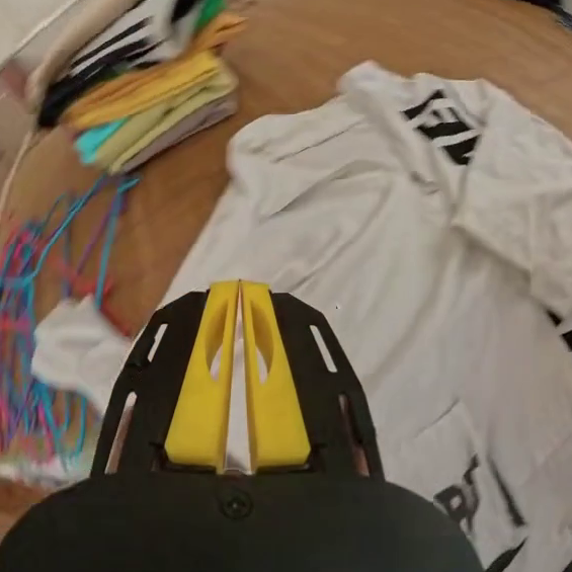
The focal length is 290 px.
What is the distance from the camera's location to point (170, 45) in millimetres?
243

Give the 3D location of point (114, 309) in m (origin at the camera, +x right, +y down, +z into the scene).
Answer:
(-0.217, 0.030, 0.320)

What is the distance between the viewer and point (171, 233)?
343mm

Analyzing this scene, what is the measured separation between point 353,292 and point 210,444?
21.1cm

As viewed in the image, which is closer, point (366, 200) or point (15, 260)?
point (366, 200)

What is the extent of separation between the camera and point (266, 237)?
29.3cm

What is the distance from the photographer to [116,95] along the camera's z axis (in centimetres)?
29.7

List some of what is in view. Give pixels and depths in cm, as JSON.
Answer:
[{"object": "white shirt", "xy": [412, 265], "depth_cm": 25.3}, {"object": "wooden table", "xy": [320, 34], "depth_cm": 48.3}]

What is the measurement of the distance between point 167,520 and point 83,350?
31.0 centimetres

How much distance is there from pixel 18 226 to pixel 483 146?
2.979 feet

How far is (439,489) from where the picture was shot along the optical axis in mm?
181

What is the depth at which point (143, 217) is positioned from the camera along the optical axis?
37.1cm

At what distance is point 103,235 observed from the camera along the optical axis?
1.241 feet

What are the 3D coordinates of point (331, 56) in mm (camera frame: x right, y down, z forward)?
(100, -427, 433)

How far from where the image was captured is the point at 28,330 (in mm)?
327

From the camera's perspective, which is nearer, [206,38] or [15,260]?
[206,38]

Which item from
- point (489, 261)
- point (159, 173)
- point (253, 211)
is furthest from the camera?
point (159, 173)

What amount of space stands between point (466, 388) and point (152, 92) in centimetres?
50.8
